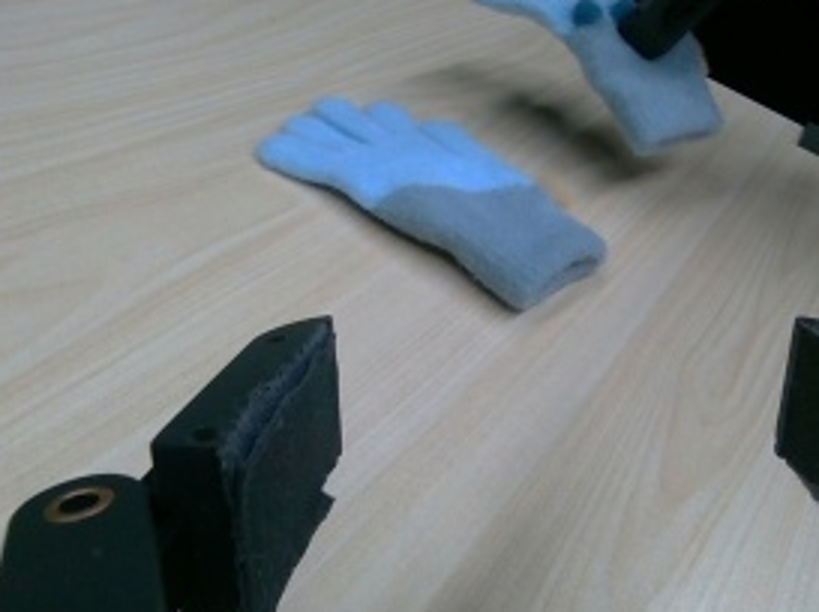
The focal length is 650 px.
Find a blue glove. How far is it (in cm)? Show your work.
Position in the image: (412, 169)
Opposite edges: (306, 113), (587, 275)
Size in pixels = √((587 − 306)² + (275 − 113)²) = 324 px
Physical size ≈ 13.5 cm
Depth = focal length × physical size / size in pixels = 650 × 13.5 / 324 = 27.1 cm
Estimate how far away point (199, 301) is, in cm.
19.0
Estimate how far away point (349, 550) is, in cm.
15.1
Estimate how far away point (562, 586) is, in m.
0.159
